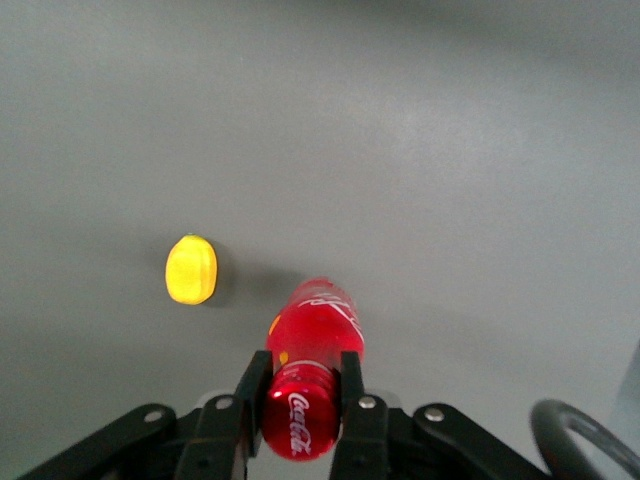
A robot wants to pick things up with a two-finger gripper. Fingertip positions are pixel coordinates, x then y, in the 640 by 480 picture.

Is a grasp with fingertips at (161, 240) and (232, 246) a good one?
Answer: Yes

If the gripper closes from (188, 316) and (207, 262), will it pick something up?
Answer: No

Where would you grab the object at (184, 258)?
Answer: [[160, 257], [233, 278]]

